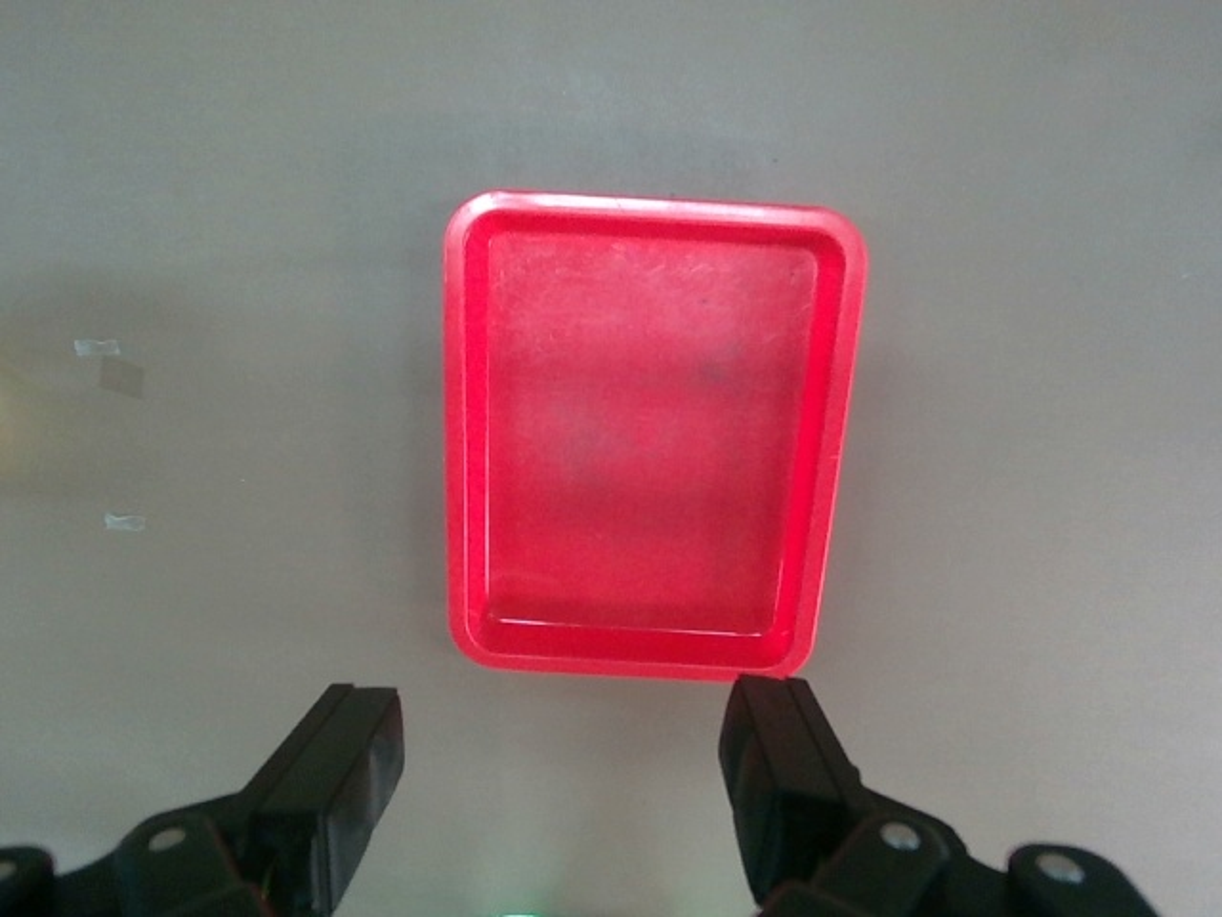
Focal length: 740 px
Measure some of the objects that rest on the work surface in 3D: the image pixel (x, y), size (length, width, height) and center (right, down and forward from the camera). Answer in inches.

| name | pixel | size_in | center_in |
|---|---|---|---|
| red plastic tray | [648, 400] | [13.0, 10.3, 1.1] | [0.9, -0.1, 20.1] |

